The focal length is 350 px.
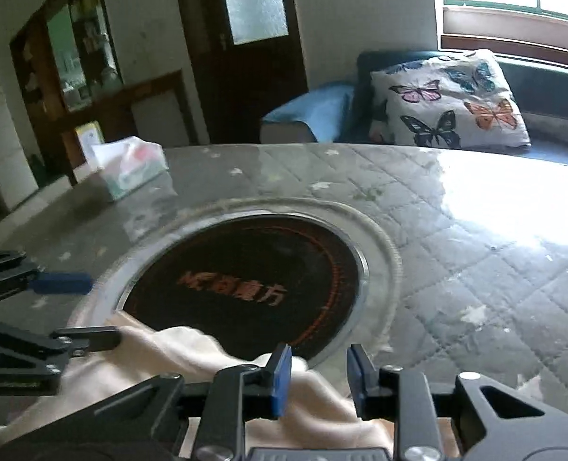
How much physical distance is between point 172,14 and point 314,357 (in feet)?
8.655

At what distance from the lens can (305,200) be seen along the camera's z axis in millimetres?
419

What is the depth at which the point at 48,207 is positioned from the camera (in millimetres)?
654

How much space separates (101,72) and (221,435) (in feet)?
11.747

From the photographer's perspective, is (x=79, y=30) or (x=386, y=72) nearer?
(x=386, y=72)

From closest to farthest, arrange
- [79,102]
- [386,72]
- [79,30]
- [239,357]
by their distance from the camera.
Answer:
[239,357], [386,72], [79,30], [79,102]

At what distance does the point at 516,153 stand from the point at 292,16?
4.736 ft

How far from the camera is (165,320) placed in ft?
0.960

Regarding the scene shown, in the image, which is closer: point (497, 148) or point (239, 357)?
point (239, 357)

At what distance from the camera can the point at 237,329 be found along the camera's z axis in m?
0.266

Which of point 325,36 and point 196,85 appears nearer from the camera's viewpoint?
point 325,36

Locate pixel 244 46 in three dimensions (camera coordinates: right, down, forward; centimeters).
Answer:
(-30.2, -129.8, 224.5)

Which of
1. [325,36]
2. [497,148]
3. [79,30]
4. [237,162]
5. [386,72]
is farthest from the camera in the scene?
[79,30]

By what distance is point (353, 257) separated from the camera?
1.020 ft

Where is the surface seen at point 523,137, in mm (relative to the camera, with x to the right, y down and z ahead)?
(978, -420, 1192)

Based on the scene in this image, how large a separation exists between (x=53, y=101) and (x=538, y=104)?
4739 millimetres

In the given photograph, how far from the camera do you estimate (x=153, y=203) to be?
507 millimetres

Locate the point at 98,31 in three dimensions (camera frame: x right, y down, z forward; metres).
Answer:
(-1.796, -1.937, 2.641)

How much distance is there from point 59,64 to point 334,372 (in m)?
5.002

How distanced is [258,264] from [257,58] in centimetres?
227.8

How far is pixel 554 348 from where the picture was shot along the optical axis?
17.9cm

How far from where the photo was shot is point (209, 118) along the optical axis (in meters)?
2.521

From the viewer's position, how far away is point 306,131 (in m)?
1.276
